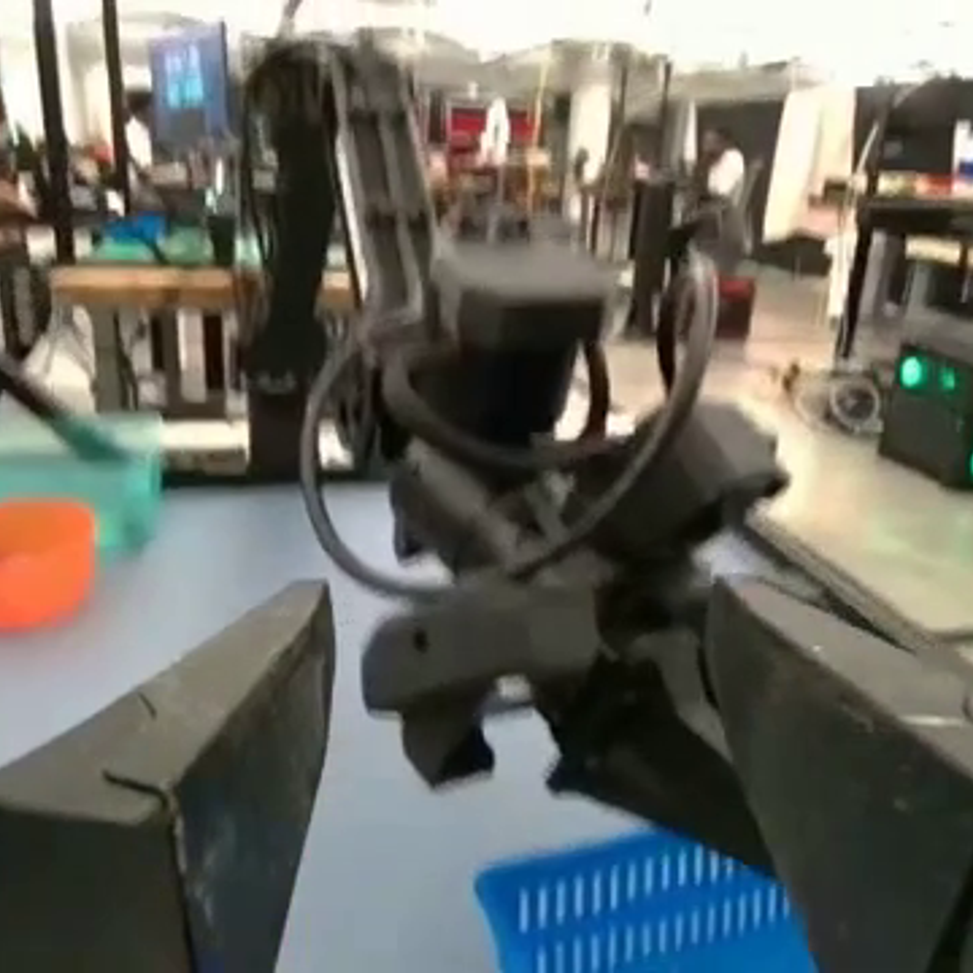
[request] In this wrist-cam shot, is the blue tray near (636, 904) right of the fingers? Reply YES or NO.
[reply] YES.
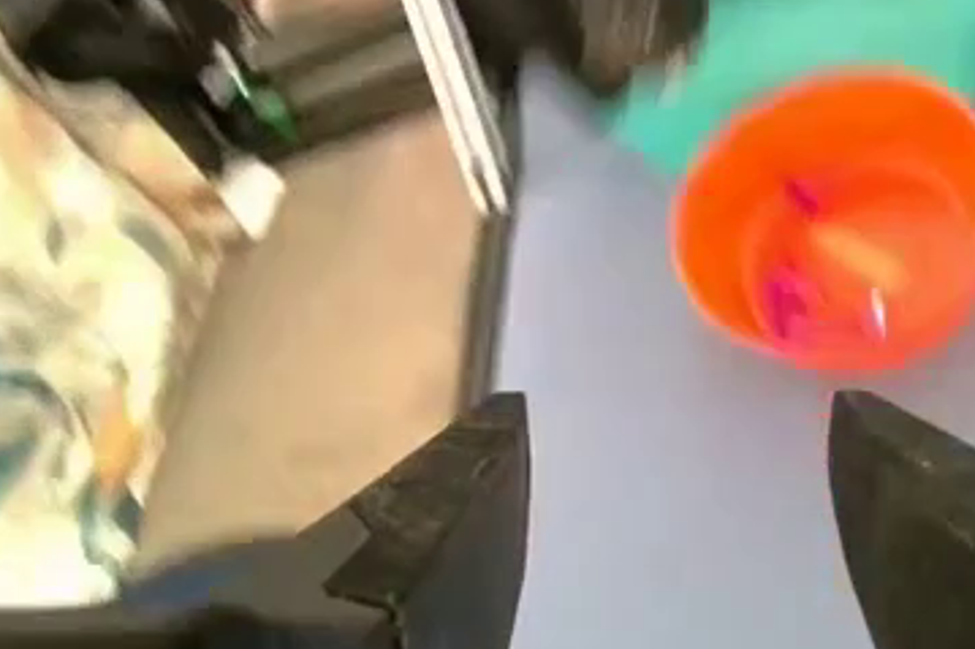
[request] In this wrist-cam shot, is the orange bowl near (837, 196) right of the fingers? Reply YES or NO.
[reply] YES.
